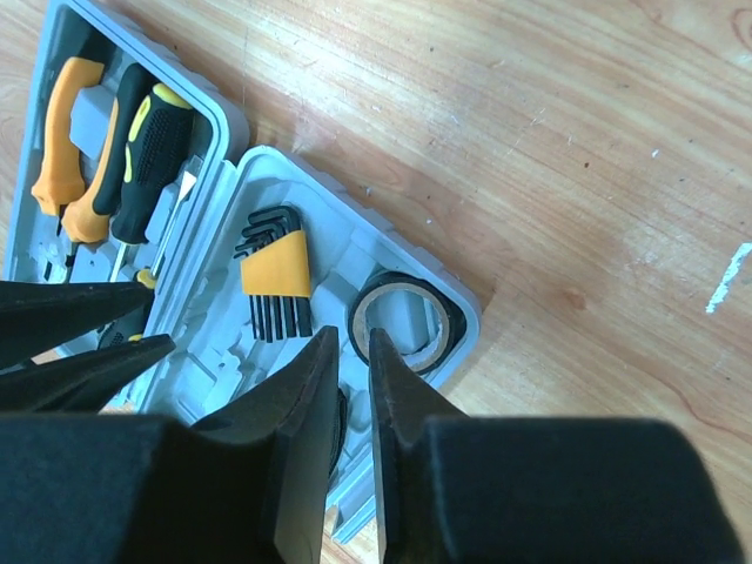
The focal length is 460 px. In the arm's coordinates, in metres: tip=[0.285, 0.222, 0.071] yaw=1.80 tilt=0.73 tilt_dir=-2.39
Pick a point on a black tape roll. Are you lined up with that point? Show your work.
Black tape roll: at (452, 323)
Going straight down, the gripper lands at: (400, 303)
Offset right in the image: about 0.022 m
Offset up in the image: about -0.005 m
Image right, in the arm's axes = (cos(yaw), sin(yaw)) = (cos(1.80), sin(1.80)) = (-0.227, 0.974)
Image up, in the arm's axes = (-sin(yaw), cos(yaw)) = (-0.974, -0.227)
Move = offset right * image right + offset up * image up = 0.022 * (-0.227, 0.974) + (-0.005) * (-0.974, -0.227) = (0.000, 0.023) m
Target = tip + move = (0.285, 0.222) + (0.000, 0.023) = (0.285, 0.245) m
Length of the move = sqrt(0.000^2 + 0.023^2) = 0.023 m
Lined up (within 0.02 m)? 0.023 >= 0.02, so no
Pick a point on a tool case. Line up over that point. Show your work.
Tool case: at (217, 361)
Going straight down, the gripper lands at: (400, 303)
Offset right in the image: about -0.108 m
Offset up in the image: about -0.050 m
Image right, in the arm's axes = (cos(yaw), sin(yaw)) = (cos(1.80), sin(1.80)) = (-0.227, 0.974)
Image up, in the arm's axes = (-sin(yaw), cos(yaw)) = (-0.974, -0.227)
Move = offset right * image right + offset up * image up = -0.108 * (-0.227, 0.974) + (-0.050) * (-0.974, -0.227) = (0.073, -0.094) m
Target = tip + move = (0.285, 0.222) + (0.073, -0.094) = (0.358, 0.128) m
Length of the move = sqrt(0.073^2 + (-0.094)^2) = 0.119 m
Lined up before the move (within 0.02 m)? 0.119 >= 0.02, so no
